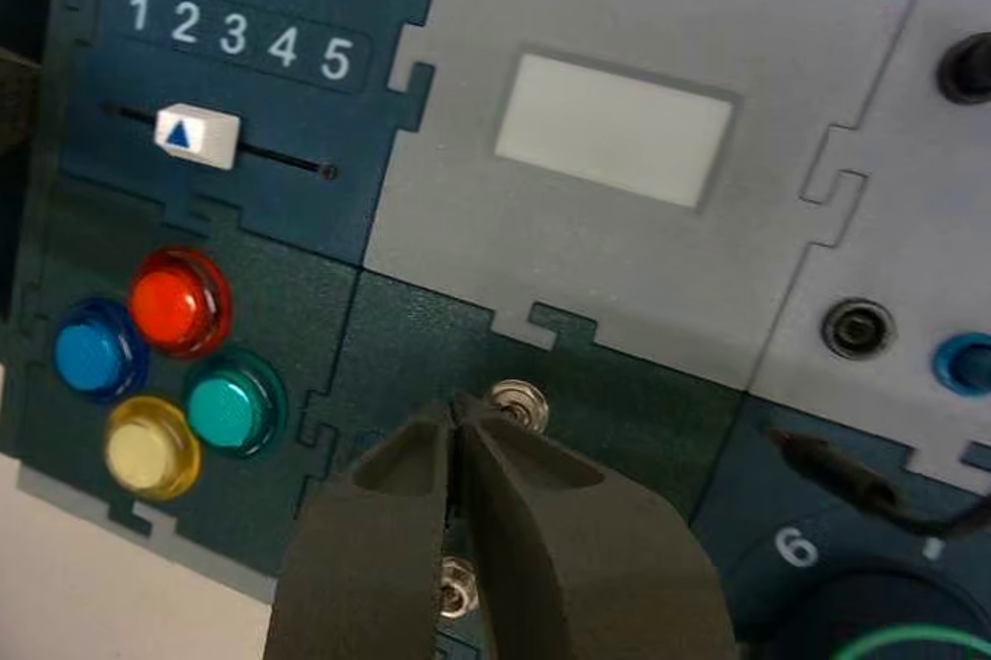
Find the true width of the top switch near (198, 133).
1.3 cm
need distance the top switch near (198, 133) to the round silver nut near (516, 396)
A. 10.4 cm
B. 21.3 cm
A
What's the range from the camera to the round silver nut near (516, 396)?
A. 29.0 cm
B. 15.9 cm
B
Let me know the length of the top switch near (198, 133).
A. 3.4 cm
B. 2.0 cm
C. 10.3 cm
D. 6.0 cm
B
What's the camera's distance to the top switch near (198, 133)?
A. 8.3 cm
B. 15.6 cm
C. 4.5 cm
B
